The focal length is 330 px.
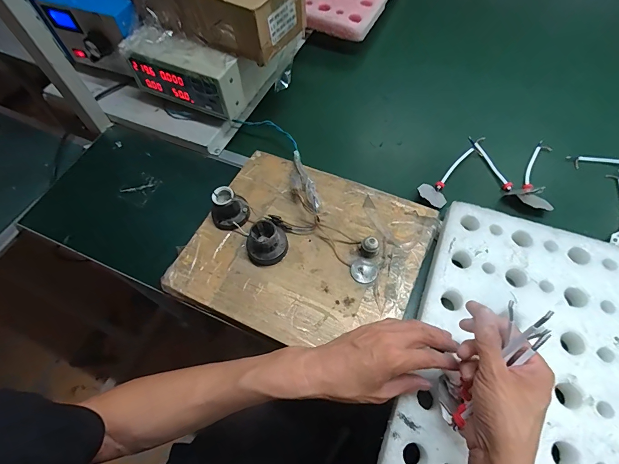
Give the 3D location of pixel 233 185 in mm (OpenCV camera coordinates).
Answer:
(-128, -77, 562)

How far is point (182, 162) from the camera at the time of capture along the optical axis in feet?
2.040

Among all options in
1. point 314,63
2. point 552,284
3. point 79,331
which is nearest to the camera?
point 552,284

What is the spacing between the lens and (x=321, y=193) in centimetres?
53.3

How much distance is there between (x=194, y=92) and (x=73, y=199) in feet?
0.945

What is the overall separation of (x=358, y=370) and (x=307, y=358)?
55 millimetres

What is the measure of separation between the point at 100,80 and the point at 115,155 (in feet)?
0.644

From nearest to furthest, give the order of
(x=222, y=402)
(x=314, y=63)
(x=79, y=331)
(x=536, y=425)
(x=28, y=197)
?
1. (x=536, y=425)
2. (x=222, y=402)
3. (x=28, y=197)
4. (x=314, y=63)
5. (x=79, y=331)

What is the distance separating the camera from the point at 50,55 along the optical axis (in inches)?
22.75

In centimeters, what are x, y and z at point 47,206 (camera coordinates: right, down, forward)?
(-45.9, -4.3, 58.1)

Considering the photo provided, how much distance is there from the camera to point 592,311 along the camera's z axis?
0.413m

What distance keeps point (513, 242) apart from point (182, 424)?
474 mm

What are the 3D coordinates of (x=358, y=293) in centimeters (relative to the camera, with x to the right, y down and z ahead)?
(6.6, 8.5, 45.7)

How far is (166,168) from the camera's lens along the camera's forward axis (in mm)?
623

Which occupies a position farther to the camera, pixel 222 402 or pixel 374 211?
pixel 374 211

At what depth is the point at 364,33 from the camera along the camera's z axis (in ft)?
2.386

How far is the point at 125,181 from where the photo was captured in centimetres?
60.2

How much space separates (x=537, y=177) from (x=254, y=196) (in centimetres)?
47.1

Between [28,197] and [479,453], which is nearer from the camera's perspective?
[479,453]

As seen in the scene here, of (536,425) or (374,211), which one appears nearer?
(536,425)

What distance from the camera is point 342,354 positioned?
345 mm

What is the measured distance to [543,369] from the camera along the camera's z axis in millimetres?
300

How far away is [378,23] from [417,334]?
0.729 m
